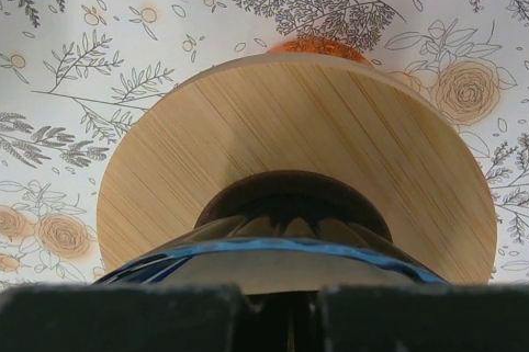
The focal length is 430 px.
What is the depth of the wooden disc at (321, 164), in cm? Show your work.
Actual size ≈ 10.2 cm
Edge pixels: (113, 156), (479, 171)
Size in the image = √((479 - 113)² + (171 - 156)²) = 366 px
Distance = focal length · actual size / size in the image = 430 · 10.2 / 366 = 12.0 cm
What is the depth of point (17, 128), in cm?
27.5
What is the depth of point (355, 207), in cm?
11.6
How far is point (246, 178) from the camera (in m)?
0.119
